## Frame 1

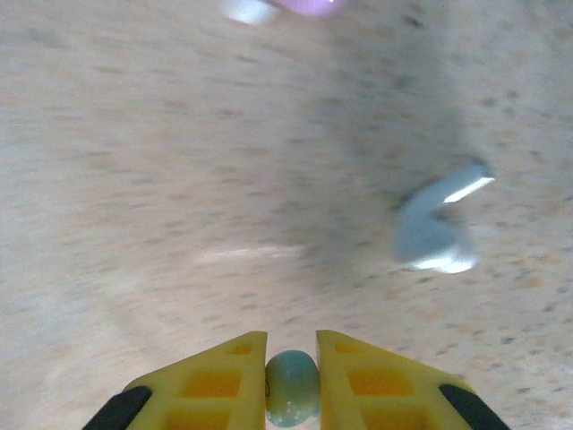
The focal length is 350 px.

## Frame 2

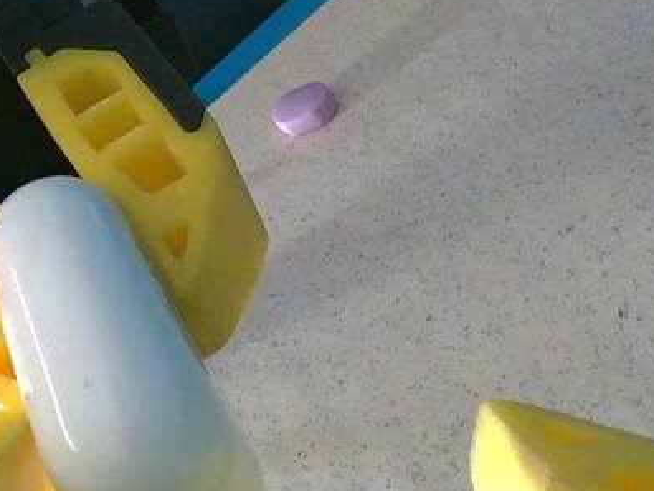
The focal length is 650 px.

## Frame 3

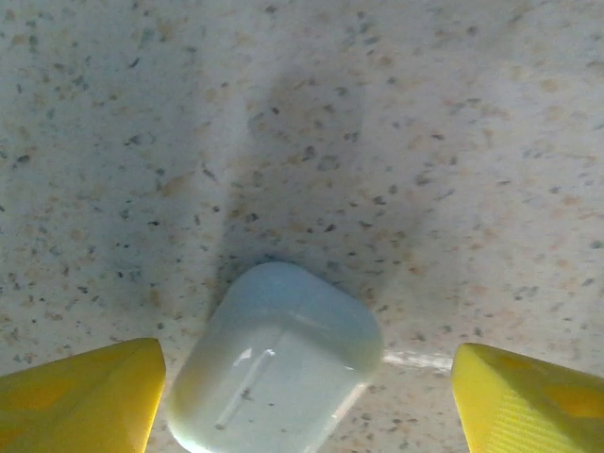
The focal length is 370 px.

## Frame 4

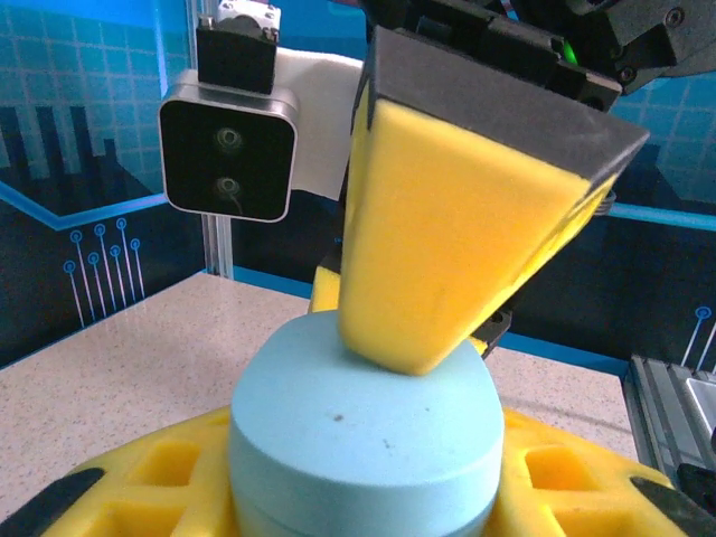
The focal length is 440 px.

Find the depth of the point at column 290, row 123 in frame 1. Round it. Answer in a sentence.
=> Its depth is about 9 cm.
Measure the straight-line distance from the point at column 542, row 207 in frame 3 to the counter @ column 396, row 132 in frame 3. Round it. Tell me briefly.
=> approx 4 cm
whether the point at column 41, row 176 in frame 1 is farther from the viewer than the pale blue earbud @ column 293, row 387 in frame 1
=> Yes.
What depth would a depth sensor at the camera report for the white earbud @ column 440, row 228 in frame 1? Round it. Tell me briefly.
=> Roughly 10 cm.
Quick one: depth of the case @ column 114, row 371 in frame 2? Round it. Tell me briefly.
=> 7 cm from the camera.
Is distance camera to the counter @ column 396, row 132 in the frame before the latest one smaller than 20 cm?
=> Yes.
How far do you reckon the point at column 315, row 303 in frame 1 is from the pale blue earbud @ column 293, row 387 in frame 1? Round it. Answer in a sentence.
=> That's roughly 4 cm.
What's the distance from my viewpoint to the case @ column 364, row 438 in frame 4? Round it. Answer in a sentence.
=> I'd say 5 cm.
